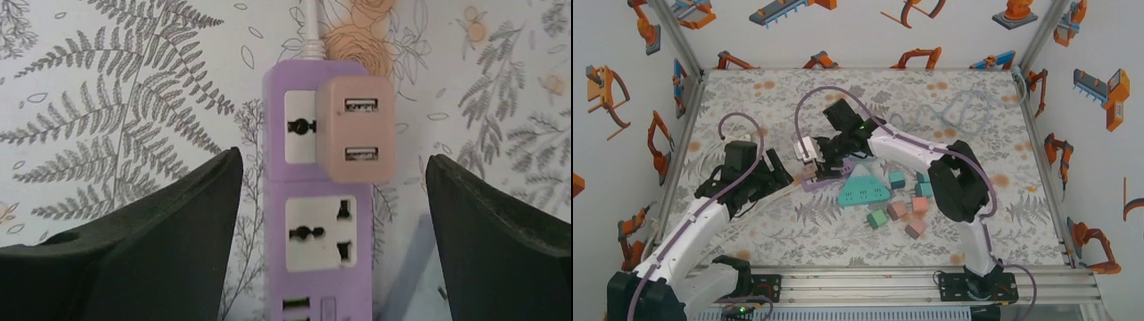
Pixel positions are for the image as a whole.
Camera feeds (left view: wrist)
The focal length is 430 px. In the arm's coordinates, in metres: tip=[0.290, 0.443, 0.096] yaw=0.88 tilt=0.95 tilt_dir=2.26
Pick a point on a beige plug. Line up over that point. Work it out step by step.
Beige plug: at (355, 132)
Where the gripper would land: (327, 160)
Offset right in the image: about 0.010 m
Offset up in the image: about 0.011 m
Image right, in the arm's axes = (cos(yaw), sin(yaw)) = (cos(0.88), sin(0.88)) = (0.637, 0.771)
Image up, in the arm's axes = (-sin(yaw), cos(yaw)) = (-0.771, 0.637)
Move = offset right * image right + offset up * image up = 0.010 * (0.637, 0.771) + 0.011 * (-0.771, 0.637) = (-0.002, 0.015) m
Goal = tip + move = (0.290, 0.443) + (-0.002, 0.015) = (0.288, 0.458) m
Distance to move = sqrt((-0.002)^2 + 0.015^2) = 0.015 m
Lined up before the move (within 0.02 m)? 0.015 < 0.02, so yes
